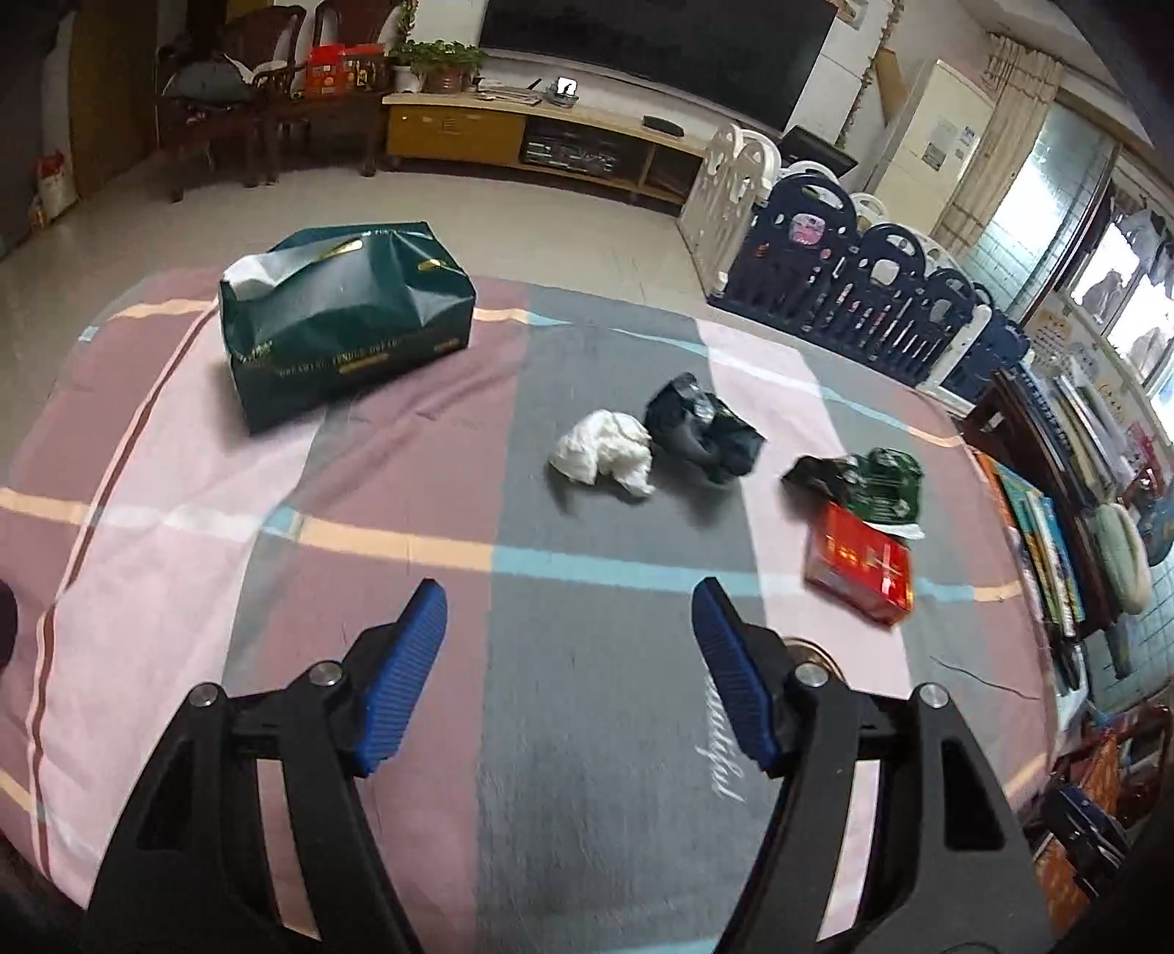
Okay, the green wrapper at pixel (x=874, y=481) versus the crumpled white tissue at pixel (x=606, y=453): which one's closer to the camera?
crumpled white tissue
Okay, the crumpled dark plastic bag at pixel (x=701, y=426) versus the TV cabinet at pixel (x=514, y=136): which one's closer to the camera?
crumpled dark plastic bag
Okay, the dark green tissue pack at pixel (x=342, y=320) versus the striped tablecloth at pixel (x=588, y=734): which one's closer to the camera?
striped tablecloth
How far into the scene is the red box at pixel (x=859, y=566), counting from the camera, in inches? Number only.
9.5
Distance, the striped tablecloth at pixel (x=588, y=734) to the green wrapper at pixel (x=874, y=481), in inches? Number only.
10.6
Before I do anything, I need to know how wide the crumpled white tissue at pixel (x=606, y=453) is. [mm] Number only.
37
